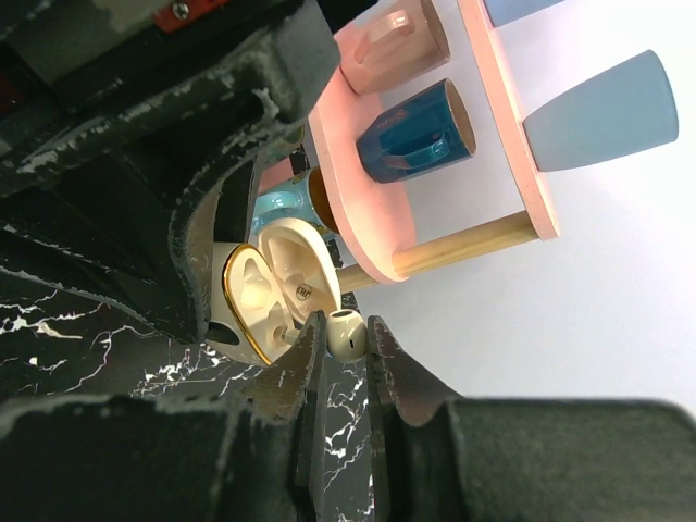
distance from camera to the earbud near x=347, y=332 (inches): 5.6
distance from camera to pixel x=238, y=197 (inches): 5.1
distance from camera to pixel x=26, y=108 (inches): 2.7
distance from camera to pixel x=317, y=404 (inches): 3.1
